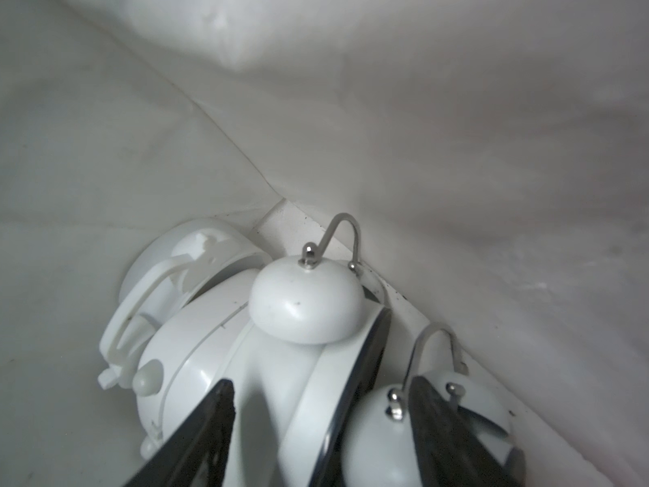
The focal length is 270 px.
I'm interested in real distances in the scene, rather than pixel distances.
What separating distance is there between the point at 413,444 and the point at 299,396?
41 millimetres

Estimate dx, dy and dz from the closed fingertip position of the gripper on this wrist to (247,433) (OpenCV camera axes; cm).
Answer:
(-2.5, 1.7, 0.5)

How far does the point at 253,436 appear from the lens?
0.101 m

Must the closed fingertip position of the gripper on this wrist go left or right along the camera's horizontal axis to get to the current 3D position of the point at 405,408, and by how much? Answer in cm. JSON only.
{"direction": "right", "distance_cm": 3.3}

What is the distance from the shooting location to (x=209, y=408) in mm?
76

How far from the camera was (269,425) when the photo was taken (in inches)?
3.96

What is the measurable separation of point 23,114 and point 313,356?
0.121m

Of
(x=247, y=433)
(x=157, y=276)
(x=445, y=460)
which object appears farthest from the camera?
(x=157, y=276)

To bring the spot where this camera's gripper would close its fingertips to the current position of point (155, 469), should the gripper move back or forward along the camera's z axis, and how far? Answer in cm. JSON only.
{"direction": "back", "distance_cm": 3.8}

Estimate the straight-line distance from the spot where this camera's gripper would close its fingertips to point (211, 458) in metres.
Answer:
0.036

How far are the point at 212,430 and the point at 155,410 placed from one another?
0.214 ft

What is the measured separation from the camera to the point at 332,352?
111mm

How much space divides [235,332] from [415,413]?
3.16 inches

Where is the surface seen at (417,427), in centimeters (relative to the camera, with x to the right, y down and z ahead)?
(2.9, 5.3, 8.7)

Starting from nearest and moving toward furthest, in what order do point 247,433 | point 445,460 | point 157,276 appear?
1. point 445,460
2. point 247,433
3. point 157,276

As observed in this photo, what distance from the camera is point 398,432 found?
0.327ft

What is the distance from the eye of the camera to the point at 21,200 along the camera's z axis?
0.094 metres

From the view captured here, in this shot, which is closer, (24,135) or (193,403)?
(24,135)

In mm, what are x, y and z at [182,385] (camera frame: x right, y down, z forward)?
(-63, 58, 119)

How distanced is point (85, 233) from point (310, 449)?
5.19 inches

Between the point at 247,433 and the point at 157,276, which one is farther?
the point at 157,276

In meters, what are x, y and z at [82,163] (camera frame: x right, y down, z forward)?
(-0.095, -0.029, 0.102)

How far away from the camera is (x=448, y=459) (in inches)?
2.76

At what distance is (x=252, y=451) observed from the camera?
0.325ft

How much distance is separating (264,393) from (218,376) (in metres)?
0.023

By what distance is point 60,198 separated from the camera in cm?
10.5

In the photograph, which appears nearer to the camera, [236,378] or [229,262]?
[236,378]
